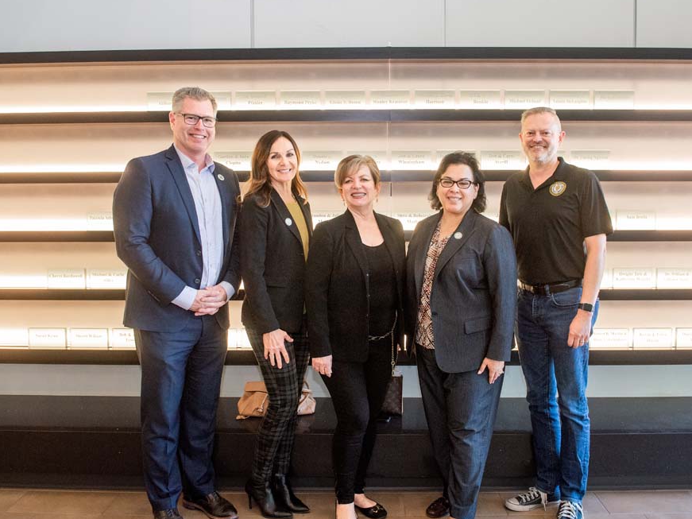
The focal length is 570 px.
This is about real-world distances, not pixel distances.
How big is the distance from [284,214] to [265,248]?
149mm

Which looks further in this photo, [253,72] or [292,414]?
[253,72]

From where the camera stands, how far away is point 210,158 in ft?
7.91

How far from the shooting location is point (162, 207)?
2.23 meters

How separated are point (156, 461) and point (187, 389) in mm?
298

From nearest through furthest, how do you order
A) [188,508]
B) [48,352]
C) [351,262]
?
[351,262], [188,508], [48,352]

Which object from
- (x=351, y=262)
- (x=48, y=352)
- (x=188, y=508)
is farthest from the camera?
(x=48, y=352)

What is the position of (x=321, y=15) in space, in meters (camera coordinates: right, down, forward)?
(-0.14, -1.38, 3.17)

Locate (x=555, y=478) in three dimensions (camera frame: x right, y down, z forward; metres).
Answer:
(0.93, 0.96, 2.51)

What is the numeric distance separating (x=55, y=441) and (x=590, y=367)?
9.21ft

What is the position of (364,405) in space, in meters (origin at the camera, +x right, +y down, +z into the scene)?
(0.07, 0.56, 2.20)

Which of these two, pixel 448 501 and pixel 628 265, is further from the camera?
pixel 628 265

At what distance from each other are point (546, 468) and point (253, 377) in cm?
165

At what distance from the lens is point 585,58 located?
2896mm

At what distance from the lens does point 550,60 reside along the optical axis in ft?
9.92

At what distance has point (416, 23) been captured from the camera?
3157 mm

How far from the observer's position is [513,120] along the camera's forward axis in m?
2.97

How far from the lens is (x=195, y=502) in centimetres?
255

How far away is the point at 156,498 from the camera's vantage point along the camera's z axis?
2340mm

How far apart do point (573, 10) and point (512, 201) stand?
1.48 metres

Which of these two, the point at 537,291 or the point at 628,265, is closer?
the point at 537,291

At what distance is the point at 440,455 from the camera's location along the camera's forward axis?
7.58 ft

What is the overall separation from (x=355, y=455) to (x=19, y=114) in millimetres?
2473
